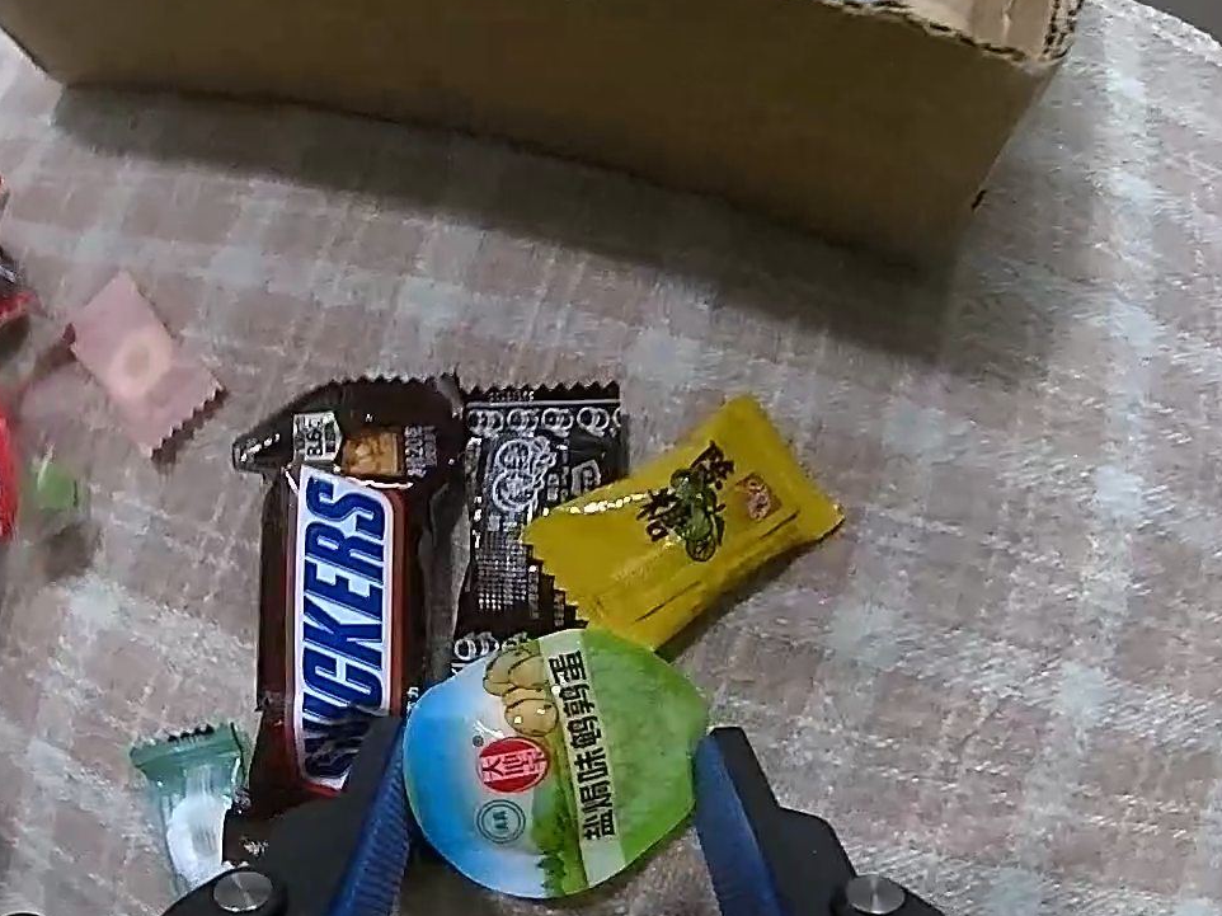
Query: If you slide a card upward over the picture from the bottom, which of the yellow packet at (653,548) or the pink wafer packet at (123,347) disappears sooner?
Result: the yellow packet
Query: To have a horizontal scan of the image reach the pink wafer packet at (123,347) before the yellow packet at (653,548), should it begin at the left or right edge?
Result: left
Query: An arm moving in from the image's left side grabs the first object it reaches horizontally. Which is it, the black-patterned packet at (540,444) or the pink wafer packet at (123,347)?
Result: the pink wafer packet
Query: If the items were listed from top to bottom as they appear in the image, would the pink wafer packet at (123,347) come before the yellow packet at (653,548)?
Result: yes
